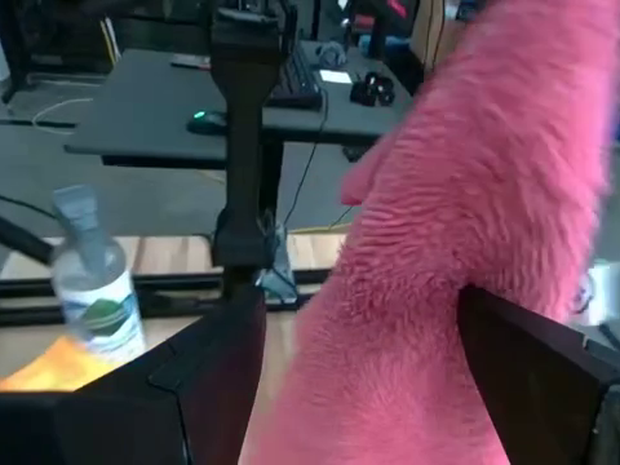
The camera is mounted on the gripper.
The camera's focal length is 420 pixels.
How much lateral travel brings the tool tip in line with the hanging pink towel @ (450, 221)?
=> 22 mm to the right
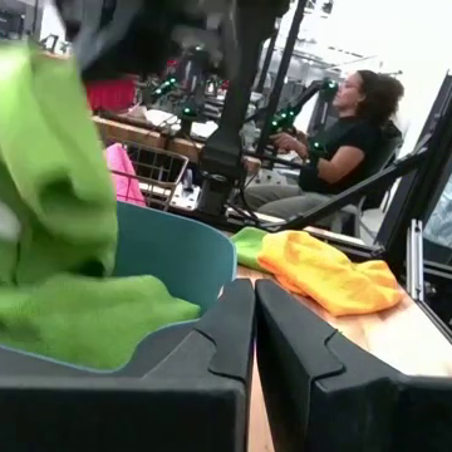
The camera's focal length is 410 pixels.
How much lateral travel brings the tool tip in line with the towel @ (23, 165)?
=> 119 mm to the left
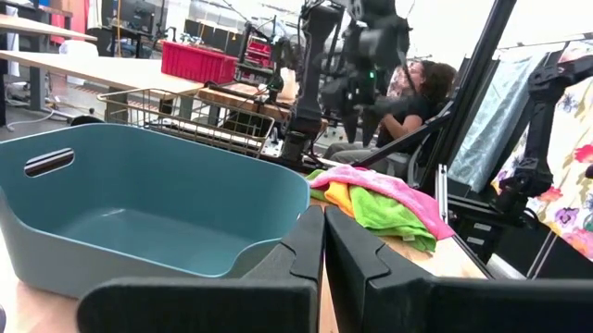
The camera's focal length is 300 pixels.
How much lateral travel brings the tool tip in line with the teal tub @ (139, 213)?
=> 232 mm to the left
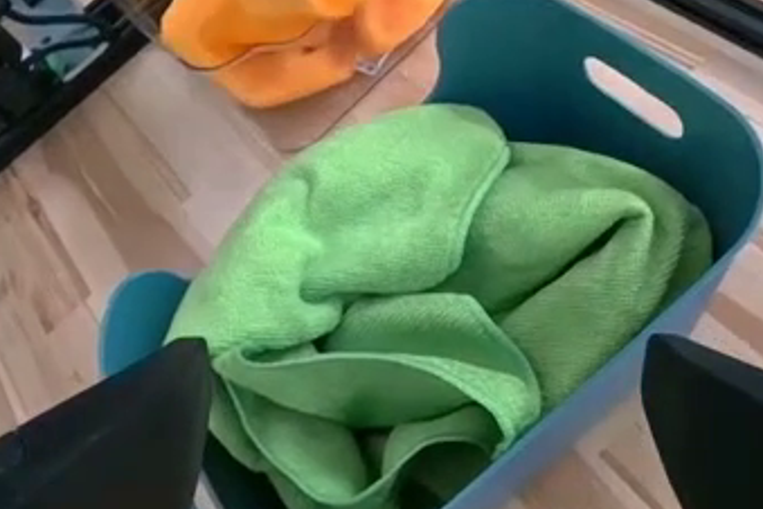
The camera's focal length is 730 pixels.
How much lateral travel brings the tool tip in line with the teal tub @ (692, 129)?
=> 128 mm to the right
